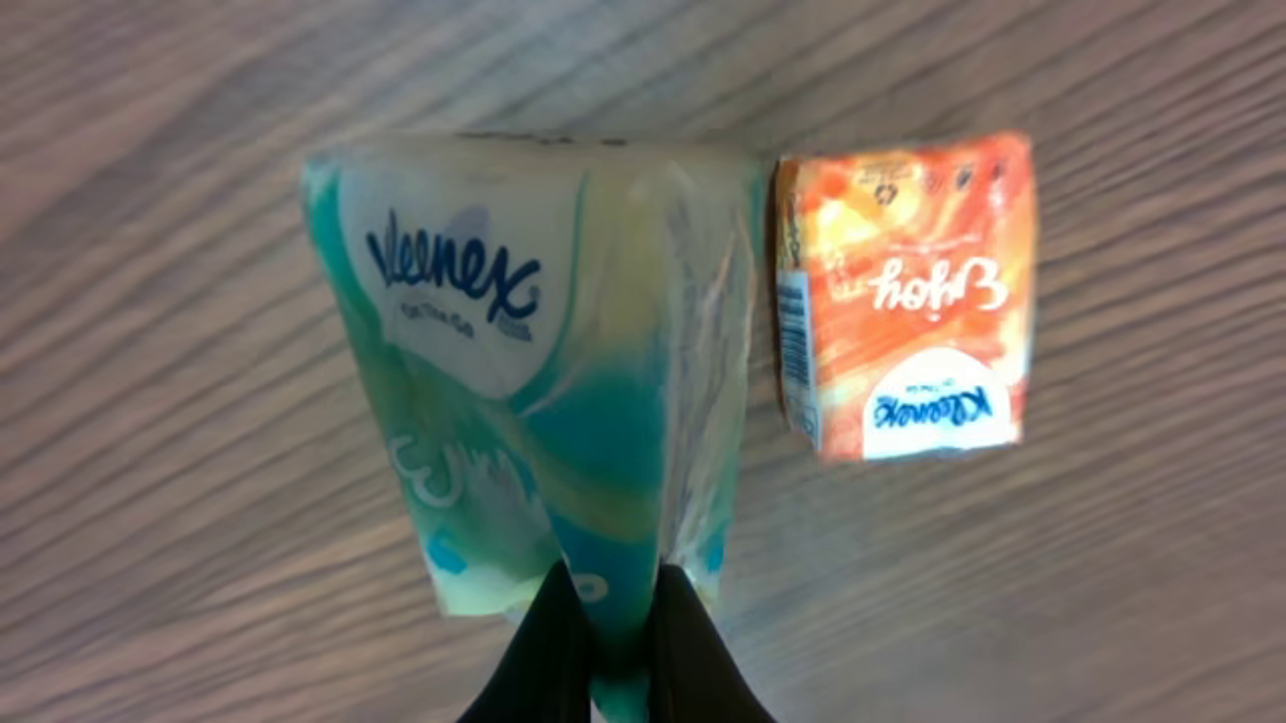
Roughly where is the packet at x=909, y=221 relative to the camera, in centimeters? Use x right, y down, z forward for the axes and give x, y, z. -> [5.9, -3.0, 14.1]
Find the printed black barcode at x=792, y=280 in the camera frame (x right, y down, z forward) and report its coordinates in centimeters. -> [3.5, -1.8, 14.9]
